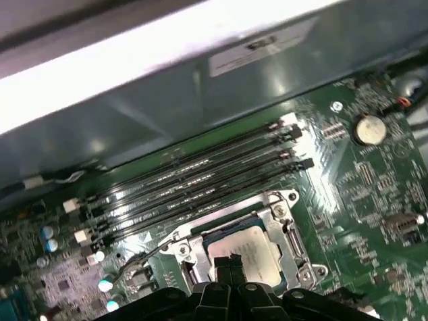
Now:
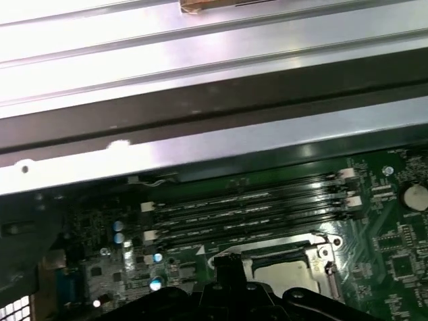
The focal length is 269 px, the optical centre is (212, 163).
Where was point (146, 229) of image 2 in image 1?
[80, 229]
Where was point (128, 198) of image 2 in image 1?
[54, 198]
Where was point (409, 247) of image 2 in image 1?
[369, 185]
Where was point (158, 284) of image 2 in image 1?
[108, 283]
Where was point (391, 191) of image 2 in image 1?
[342, 129]
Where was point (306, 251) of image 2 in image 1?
[260, 214]
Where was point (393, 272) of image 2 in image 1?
[356, 215]
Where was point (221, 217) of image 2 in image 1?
[161, 197]
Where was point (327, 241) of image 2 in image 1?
[281, 198]
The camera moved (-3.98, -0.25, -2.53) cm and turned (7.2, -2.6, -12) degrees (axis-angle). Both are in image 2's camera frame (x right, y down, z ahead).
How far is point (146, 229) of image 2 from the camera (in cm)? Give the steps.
In image 1: (80, 229)
Lens distortion: small
With the camera's turn undone = (80, 229) rotated by (-7.2, 2.6, 12) degrees = (76, 235)
Disparity in x = 76 - 146 = -70 px
Pixels from centre = 76 - 212 = -136 px
Depth = (focal length · move right - pixels from centre · move ahead) / disparity = (269 · (-3.98) - (-136) · (-2.53)) / (-70) = (-1070.62 - 344.08) / (-70) = -1414.7 / (-70) = 20.2 cm
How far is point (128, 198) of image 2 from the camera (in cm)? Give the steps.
In image 1: (54, 198)
Lens distortion: small
With the camera's turn undone = (54, 198) rotated by (-7.2, 2.6, 12) degrees = (60, 199)
Disparity in x = 60 - 128 = -68 px
Pixels from centre = 60 - 212 = -152 px
Depth = (focal length · move right - pixels from centre · move ahead) / disparity = (269 · (-3.98) - (-152) · (-2.53)) / (-68) = (-1070.62 - 384.56) / (-68) = -1455.18 / (-68) = 21.4 cm
